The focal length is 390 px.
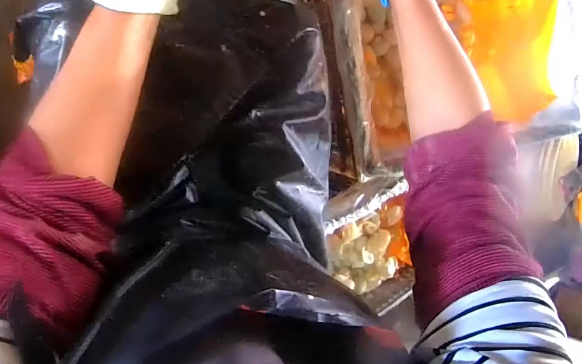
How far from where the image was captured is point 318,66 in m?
0.372

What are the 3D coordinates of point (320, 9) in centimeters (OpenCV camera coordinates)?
(6.2, -29.0, 62.5)

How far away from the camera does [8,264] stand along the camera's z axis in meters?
0.173

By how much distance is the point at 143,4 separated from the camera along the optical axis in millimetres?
242

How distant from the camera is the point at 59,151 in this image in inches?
8.91

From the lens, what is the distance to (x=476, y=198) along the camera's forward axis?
10.22 inches

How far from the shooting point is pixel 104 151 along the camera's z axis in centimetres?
25.3

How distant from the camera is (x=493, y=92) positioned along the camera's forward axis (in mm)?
750

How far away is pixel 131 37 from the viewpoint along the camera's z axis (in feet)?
0.816

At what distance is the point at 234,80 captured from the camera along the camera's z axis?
328mm

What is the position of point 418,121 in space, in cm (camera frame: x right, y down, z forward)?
(11.9, -4.9, 34.2)
